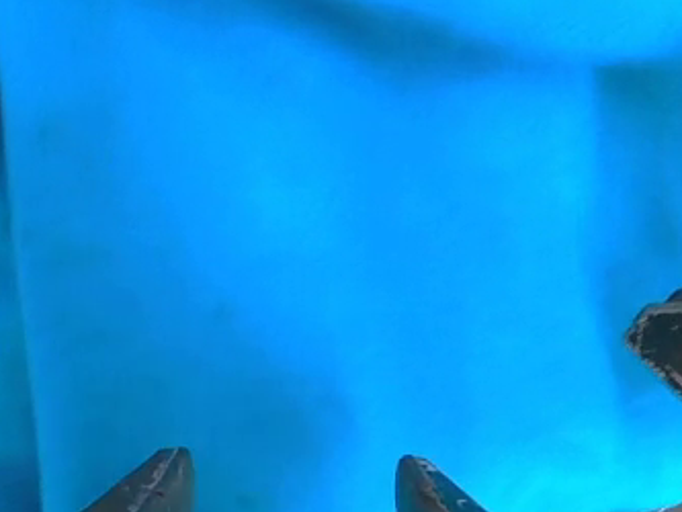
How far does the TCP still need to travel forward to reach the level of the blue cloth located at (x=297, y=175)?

Approx. 4.7 cm

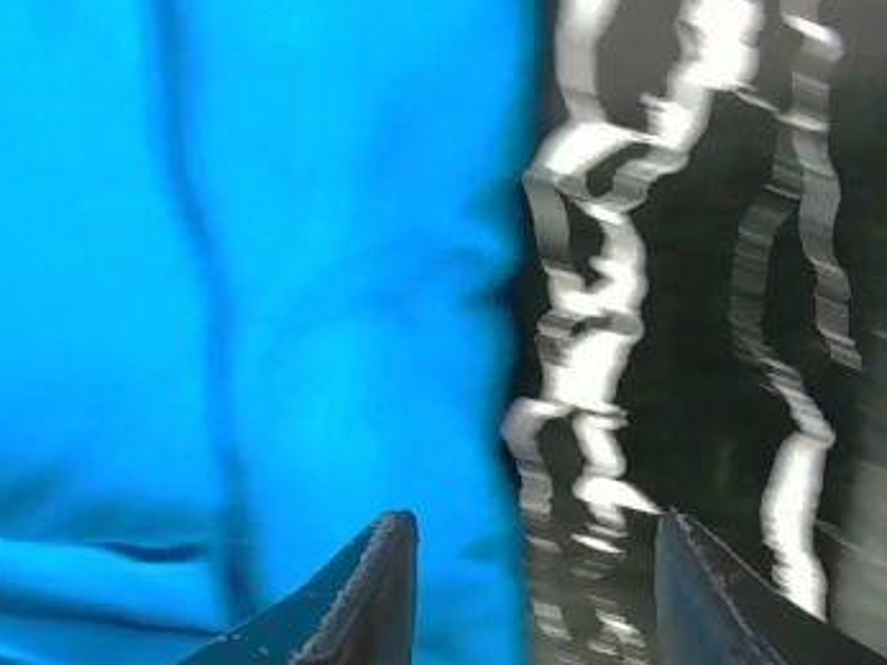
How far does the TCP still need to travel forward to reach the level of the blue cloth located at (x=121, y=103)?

Approx. 10.4 cm

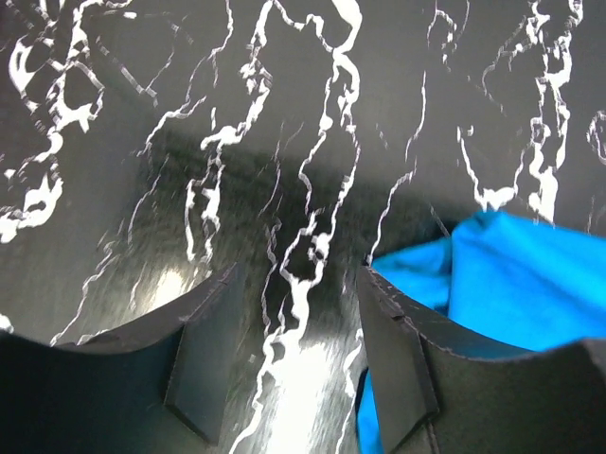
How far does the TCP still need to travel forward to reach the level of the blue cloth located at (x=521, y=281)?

Approx. 2.6 cm

